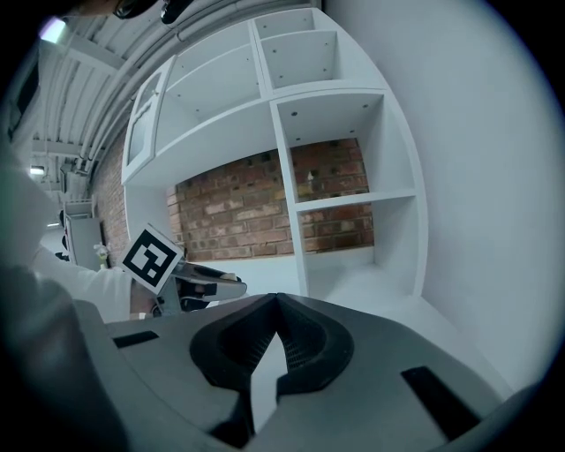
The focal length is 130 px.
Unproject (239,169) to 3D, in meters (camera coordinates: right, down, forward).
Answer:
(-0.197, -0.263, 0.573)

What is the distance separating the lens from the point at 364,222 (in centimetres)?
49.8

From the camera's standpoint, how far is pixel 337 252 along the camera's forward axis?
0.477 metres

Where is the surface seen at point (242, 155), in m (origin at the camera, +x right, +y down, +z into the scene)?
(-0.158, -0.277, 0.478)

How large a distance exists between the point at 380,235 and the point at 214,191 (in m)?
0.721

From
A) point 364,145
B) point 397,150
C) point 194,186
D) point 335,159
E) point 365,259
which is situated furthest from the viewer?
point 194,186

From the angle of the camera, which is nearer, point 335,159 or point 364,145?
point 364,145

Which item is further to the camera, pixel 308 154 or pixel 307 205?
pixel 308 154

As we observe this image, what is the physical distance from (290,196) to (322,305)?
0.669ft

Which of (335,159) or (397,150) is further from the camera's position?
(335,159)

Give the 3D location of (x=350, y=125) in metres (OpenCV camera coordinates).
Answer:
(0.208, -0.309, 0.328)

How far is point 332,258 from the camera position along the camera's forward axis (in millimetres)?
482

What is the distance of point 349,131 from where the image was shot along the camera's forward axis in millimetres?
358

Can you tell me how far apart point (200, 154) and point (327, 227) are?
0.554m

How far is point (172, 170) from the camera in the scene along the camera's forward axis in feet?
1.415

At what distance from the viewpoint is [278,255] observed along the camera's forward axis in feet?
1.915

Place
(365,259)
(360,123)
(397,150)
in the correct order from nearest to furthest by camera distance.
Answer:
(397,150) → (360,123) → (365,259)

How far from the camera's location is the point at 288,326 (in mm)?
85

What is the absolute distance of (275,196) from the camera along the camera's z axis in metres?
0.559

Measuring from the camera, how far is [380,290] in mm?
287

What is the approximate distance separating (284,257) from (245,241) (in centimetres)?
20.4

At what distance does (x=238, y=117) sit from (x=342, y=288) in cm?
53.6

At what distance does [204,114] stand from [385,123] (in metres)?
0.761
